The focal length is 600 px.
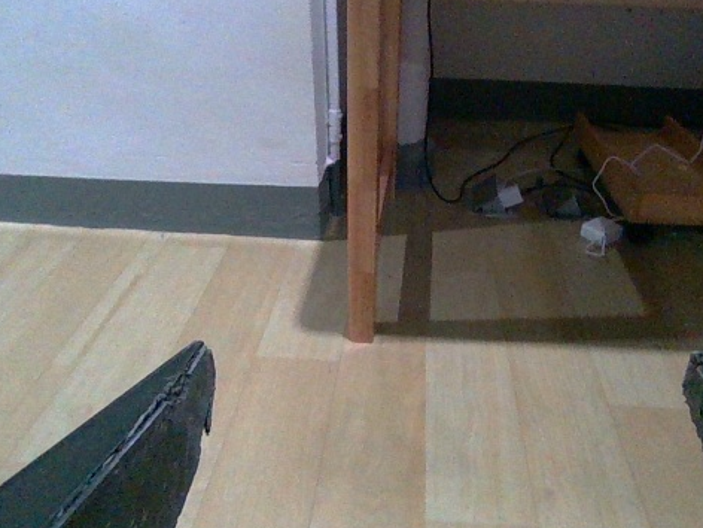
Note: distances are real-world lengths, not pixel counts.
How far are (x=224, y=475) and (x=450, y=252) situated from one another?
56.3 cm

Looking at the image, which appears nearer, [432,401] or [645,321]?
[432,401]

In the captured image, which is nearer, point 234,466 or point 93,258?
point 234,466

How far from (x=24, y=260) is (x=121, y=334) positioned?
0.324 meters

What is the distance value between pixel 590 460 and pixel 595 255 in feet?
1.550

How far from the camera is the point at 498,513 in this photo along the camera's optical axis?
24.99 inches

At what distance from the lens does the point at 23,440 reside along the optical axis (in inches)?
29.10

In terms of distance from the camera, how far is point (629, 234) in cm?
110.4

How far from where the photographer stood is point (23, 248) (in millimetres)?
1131

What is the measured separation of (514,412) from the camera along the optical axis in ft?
2.489

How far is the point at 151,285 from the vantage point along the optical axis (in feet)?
3.326

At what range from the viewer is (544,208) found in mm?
1203

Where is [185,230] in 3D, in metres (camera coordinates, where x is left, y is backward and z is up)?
(0.331, -1.218, 0.068)

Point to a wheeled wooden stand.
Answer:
(666,182)

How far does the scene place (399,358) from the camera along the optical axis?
85.0 centimetres

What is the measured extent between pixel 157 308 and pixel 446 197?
619mm

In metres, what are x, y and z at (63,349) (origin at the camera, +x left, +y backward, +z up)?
(0.413, -0.888, -0.123)

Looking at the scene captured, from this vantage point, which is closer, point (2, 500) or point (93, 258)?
point (2, 500)
